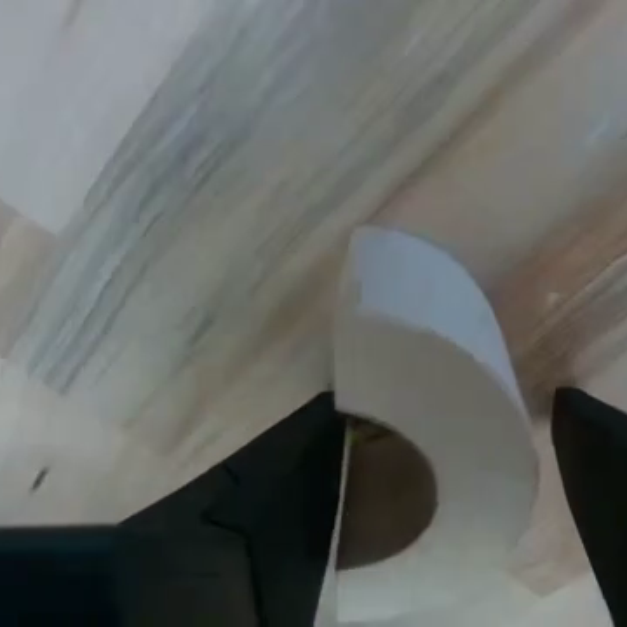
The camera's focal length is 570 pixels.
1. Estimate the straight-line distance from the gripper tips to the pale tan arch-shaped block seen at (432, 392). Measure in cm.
2.9 centimeters
